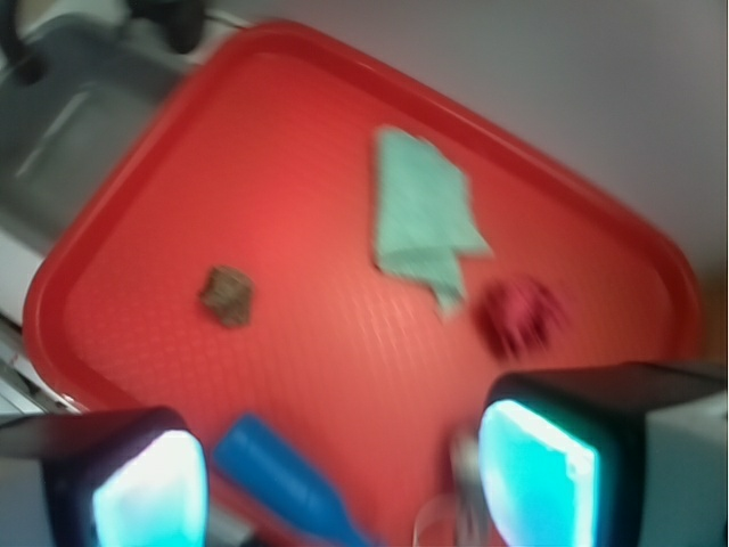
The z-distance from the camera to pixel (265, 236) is 24.9cm.
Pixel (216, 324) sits 23.5cm from the camera.
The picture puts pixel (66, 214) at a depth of 24.3cm.
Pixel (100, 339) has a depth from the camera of 22.6cm.
